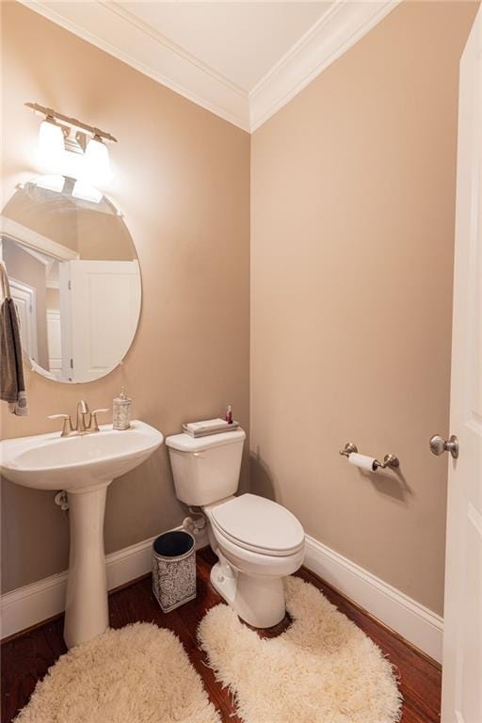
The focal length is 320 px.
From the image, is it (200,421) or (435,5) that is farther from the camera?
(200,421)

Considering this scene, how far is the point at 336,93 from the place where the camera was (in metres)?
1.52

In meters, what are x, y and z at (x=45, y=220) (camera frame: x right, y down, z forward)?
(-0.83, -0.60, 1.39)

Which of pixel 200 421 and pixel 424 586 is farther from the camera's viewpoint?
pixel 200 421

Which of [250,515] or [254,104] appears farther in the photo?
[254,104]

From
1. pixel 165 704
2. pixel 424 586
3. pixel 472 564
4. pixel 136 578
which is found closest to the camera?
pixel 472 564

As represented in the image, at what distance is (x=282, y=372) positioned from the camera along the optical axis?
1.87m

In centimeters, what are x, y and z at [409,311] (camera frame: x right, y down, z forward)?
(67, -20, 129)

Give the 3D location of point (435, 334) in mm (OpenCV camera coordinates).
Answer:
(725, -100, 1211)

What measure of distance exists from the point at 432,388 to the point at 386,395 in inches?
7.4

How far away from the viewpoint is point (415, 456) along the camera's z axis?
1.28 metres

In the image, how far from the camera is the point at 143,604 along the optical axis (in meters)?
1.50

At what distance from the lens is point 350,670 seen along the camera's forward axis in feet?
3.86

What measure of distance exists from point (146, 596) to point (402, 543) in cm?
120

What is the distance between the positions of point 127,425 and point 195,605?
887mm

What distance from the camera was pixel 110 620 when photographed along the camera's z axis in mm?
1408

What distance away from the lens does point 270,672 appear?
3.85 feet

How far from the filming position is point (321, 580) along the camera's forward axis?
165cm

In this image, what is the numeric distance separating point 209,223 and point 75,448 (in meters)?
1.37

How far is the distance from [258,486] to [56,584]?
1.14m

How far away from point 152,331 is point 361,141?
1307 millimetres

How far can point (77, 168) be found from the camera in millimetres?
1420

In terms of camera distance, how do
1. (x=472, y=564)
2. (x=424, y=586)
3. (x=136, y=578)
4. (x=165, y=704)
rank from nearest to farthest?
1. (x=472, y=564)
2. (x=165, y=704)
3. (x=424, y=586)
4. (x=136, y=578)
